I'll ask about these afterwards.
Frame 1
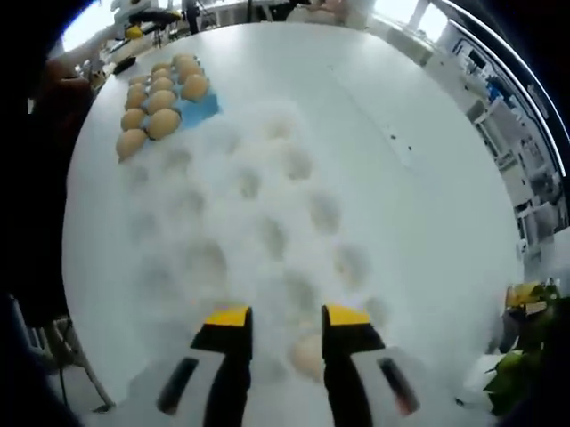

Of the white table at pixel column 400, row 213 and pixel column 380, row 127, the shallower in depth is the white table at pixel column 400, row 213.
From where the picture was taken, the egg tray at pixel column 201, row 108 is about 17.9 centimeters away.
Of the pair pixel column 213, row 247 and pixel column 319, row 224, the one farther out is pixel column 319, row 224.
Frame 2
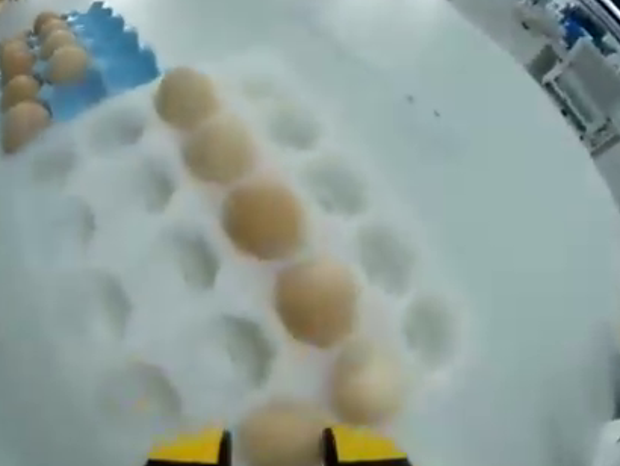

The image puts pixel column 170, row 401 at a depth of 13.3 centimeters.
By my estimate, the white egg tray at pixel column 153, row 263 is 14.7 centimeters from the camera.
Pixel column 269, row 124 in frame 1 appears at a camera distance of 17.9 centimeters.
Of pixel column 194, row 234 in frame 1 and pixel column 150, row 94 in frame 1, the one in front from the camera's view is pixel column 194, row 234 in frame 1.
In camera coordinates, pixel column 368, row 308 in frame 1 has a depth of 15.7 centimeters.
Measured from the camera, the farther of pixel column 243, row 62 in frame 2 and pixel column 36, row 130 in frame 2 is pixel column 243, row 62 in frame 2.
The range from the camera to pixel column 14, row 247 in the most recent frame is 13.0 centimeters.
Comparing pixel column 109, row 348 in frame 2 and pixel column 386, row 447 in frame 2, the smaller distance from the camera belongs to pixel column 386, row 447 in frame 2.
